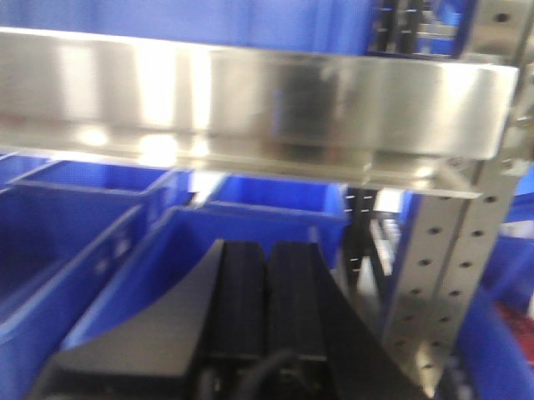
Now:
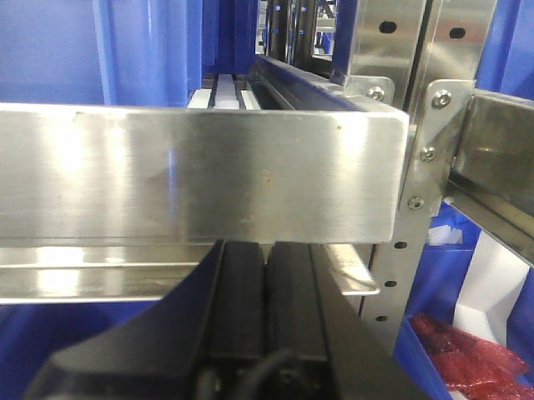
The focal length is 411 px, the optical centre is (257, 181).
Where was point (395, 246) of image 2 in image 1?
[485, 200]
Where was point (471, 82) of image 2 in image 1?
out of view
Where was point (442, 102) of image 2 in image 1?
out of view
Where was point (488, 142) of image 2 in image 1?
out of view
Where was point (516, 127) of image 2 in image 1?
out of view
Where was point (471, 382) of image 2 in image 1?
out of view
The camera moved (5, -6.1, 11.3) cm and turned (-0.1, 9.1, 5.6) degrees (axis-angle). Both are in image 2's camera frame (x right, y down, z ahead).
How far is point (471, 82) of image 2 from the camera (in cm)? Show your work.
Same point in image 1: out of view, so can't triangulate
Depth by eye ≈ 31.9 cm
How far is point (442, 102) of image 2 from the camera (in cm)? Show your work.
Same point in image 1: out of view, so can't triangulate
Depth by eye ≈ 32.4 cm
